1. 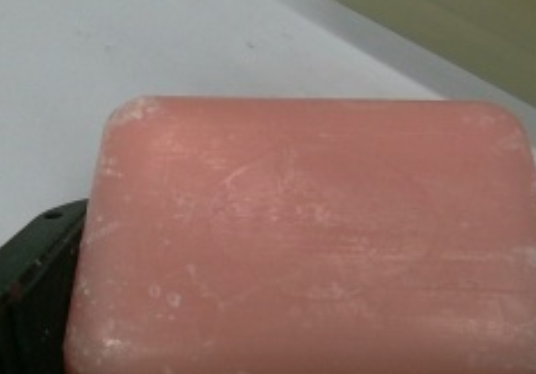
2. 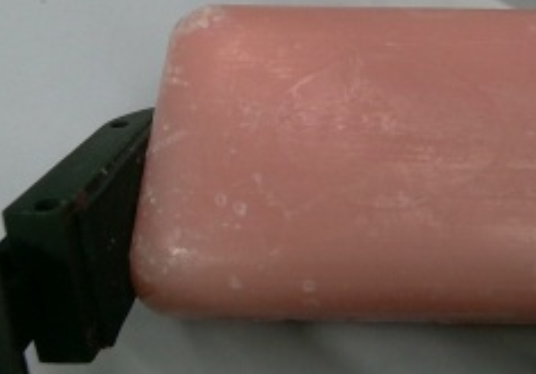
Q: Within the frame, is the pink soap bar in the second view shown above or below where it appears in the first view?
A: above
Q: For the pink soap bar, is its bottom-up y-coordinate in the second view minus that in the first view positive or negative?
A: positive
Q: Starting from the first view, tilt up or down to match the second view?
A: down
